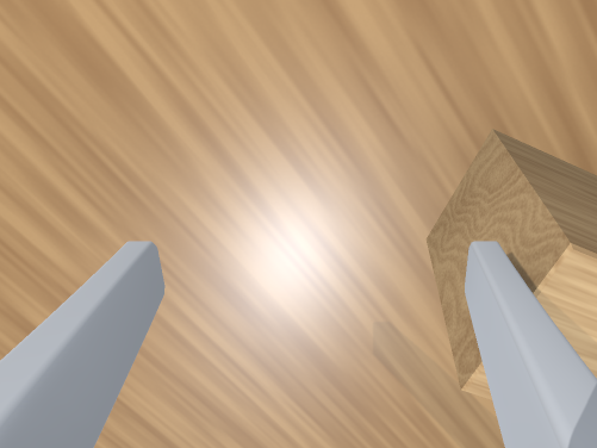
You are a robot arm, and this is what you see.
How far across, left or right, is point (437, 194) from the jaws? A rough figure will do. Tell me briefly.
Should be 4 centimetres right.
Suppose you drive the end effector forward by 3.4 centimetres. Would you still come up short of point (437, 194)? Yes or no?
yes
